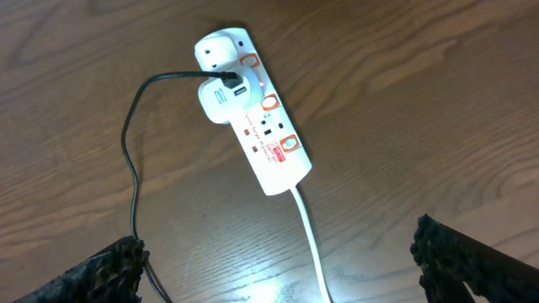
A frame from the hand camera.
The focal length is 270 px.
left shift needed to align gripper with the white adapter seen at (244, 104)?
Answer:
yes
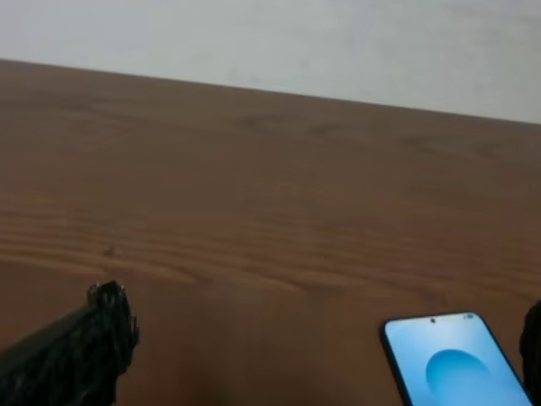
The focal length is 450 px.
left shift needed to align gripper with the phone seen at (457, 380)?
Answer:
no
